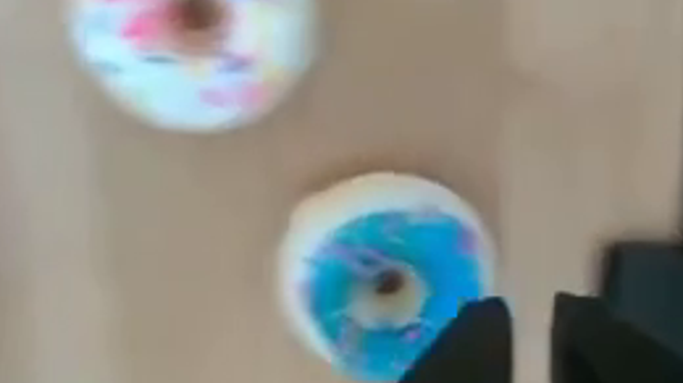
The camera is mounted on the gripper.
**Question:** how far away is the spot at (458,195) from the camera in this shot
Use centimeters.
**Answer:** 20.1 cm

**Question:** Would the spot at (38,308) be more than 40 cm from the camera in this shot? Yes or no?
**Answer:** no

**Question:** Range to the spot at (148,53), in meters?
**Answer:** 0.174 m

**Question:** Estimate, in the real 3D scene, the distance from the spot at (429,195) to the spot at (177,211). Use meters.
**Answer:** 0.059 m

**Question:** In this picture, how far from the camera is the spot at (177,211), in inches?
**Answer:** 8.0 in

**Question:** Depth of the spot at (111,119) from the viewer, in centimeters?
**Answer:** 19.6 cm

